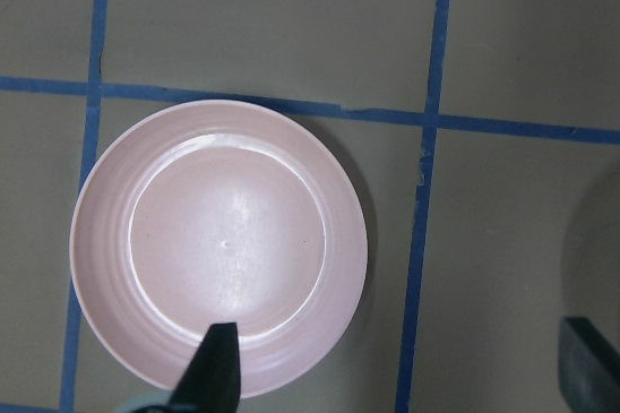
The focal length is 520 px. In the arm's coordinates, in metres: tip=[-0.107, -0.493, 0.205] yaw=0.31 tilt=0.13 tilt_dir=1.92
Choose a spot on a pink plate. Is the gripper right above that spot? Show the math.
Pink plate: pixel (217, 214)
Where the gripper would land: (376, 227)
Offset right in the image ≈ -0.115 m
Offset up in the image ≈ 0.012 m
Image right, in the arm's axes = (cos(yaw), sin(yaw)) = (cos(0.31), sin(0.31)) = (0.952, 0.305)
Image up, in the arm's axes = (-sin(yaw), cos(yaw)) = (-0.305, 0.952)
Move = offset right * image right + offset up * image up = -0.115 * (0.952, 0.305) + 0.012 * (-0.305, 0.952) = (-0.113, -0.024) m
Goal = tip + move = (-0.107, -0.493) + (-0.113, -0.024) = (-0.220, -0.517) m
Length of the move = sqrt((-0.113)^2 + (-0.024)^2) = 0.116 m
Lined up (within 0.02 m)? 0.116 >= 0.02, so no
